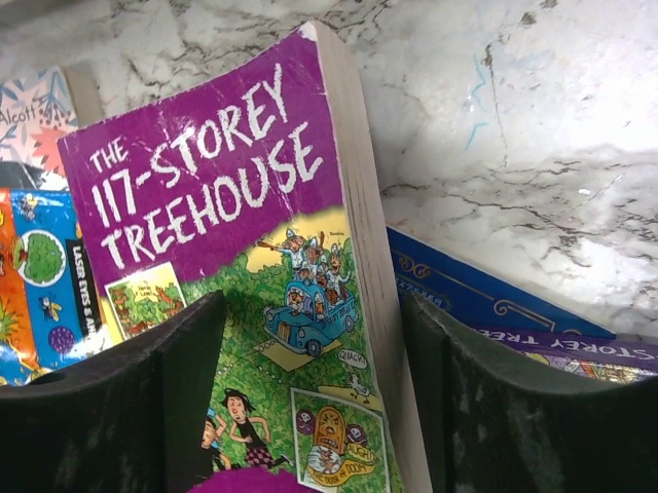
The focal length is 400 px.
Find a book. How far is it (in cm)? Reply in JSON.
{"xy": [231, 185], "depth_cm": 13.2}
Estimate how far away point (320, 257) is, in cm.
12.1
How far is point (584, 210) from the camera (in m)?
0.142
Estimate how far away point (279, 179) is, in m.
0.123
